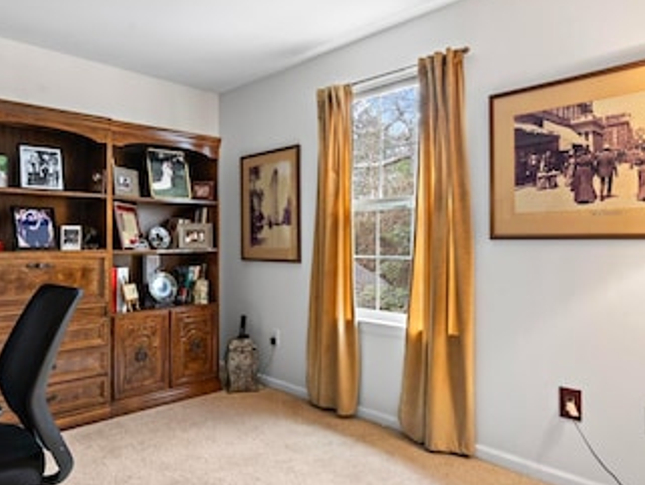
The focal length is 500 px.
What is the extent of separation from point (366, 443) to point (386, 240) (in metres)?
1.17

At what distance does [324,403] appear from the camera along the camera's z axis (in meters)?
3.20

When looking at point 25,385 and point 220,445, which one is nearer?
point 25,385

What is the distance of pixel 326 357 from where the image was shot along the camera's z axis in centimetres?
316

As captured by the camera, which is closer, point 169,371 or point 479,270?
point 479,270

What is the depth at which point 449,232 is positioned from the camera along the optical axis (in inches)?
102

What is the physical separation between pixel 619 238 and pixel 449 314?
0.82 metres

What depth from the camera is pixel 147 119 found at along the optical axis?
3.64m

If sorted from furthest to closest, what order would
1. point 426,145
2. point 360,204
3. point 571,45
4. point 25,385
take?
point 360,204 → point 426,145 → point 571,45 → point 25,385

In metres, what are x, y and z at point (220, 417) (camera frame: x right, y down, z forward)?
(-0.66, 1.10, 3.11)

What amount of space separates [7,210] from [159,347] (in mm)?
1315

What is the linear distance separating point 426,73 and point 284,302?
1.80m

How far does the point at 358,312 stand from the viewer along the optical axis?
3.22 meters

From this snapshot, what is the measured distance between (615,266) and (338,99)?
69.5 inches

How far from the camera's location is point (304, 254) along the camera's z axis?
3.44 metres

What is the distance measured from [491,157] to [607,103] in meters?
0.52

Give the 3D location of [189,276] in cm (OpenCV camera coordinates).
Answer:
(-102, 26, 374)

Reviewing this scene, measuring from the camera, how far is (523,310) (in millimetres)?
2442

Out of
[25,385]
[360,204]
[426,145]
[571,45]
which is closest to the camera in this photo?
[25,385]

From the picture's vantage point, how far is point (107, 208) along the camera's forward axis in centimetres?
316

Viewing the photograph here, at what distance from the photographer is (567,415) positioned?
231cm

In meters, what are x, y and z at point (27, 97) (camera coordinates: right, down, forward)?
(-1.86, -0.90, 3.00)

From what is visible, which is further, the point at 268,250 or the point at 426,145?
the point at 268,250
